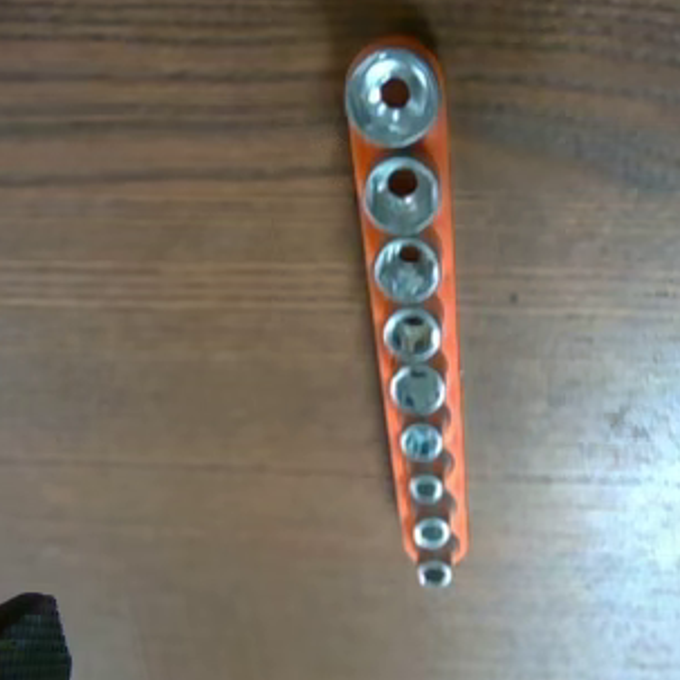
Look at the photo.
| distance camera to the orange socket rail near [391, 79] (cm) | 12.0 |
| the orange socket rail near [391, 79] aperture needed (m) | 0.017 |
